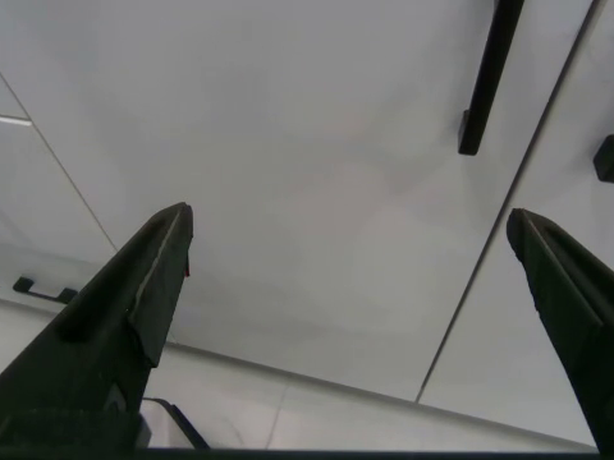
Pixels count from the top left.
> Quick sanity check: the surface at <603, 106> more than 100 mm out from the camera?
Yes
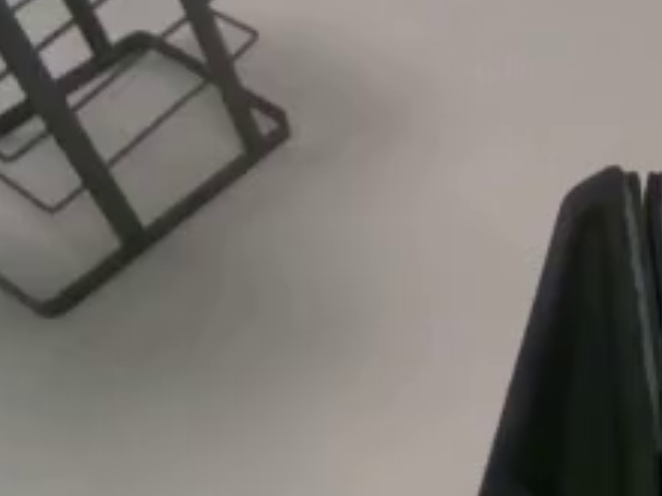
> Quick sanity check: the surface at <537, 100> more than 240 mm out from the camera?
Yes
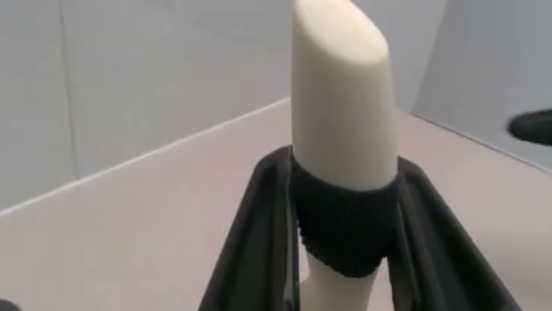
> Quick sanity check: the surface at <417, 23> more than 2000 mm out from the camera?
No
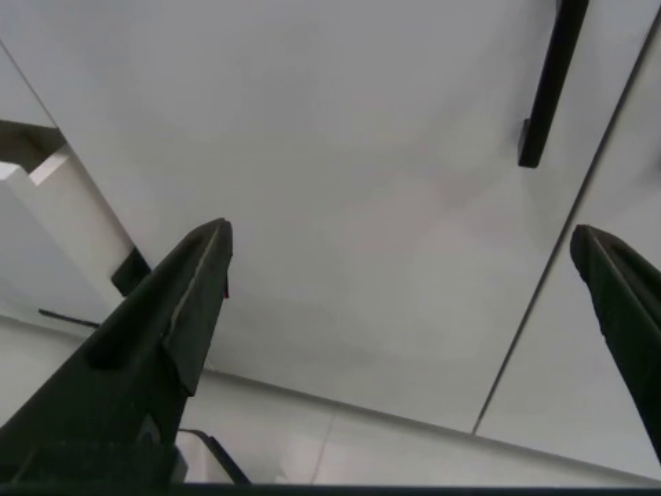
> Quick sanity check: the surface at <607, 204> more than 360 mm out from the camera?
No
